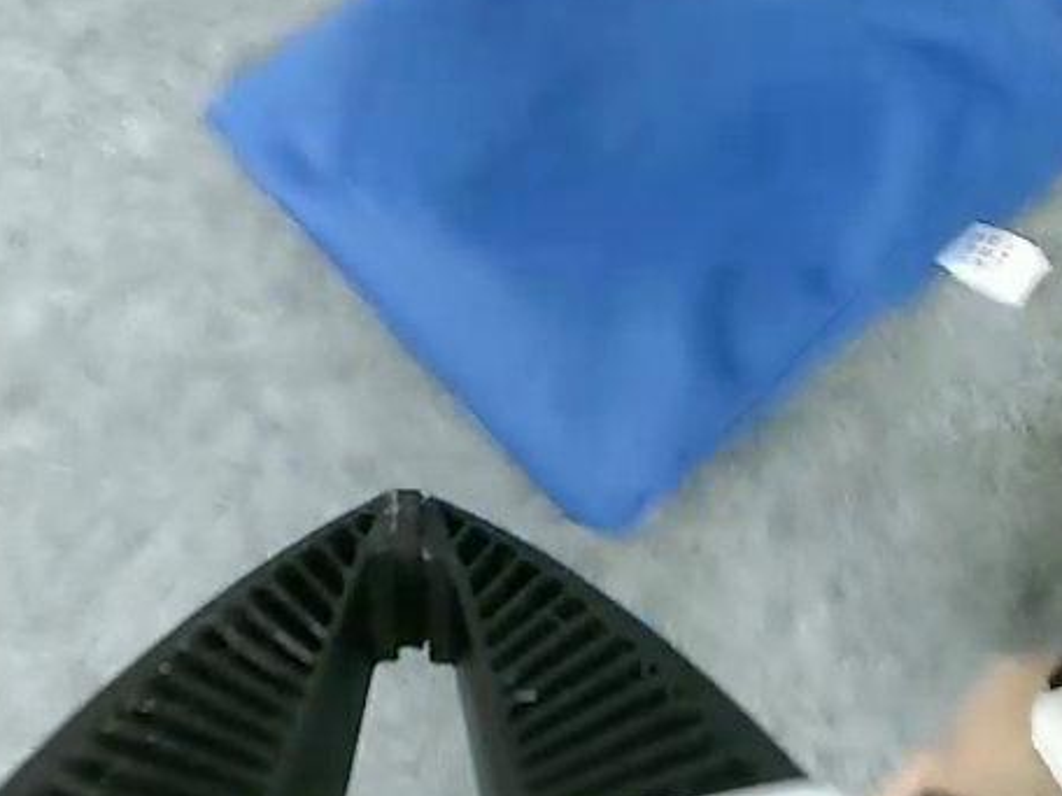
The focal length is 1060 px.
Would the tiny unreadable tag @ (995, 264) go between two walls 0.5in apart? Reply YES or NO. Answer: NO
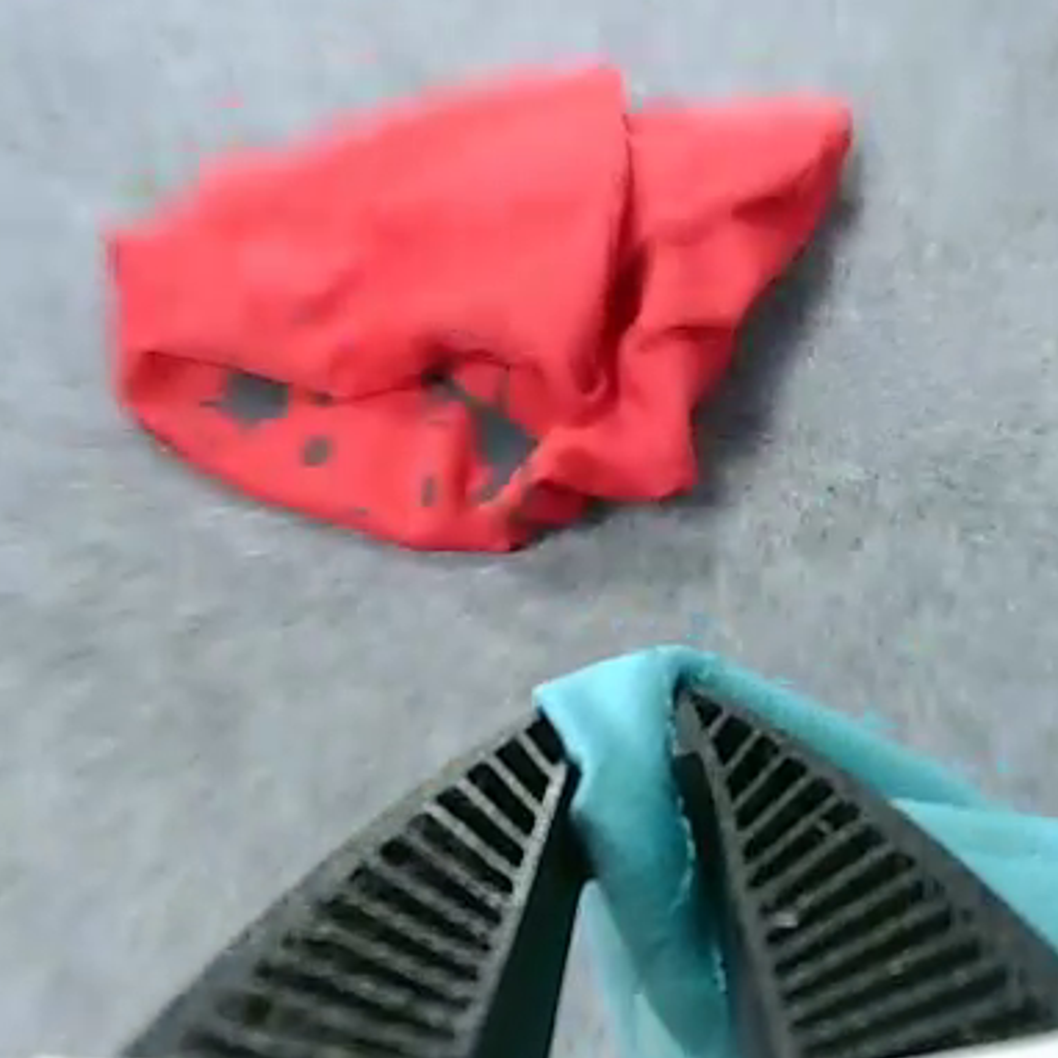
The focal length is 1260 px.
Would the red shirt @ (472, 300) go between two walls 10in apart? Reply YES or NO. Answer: YES
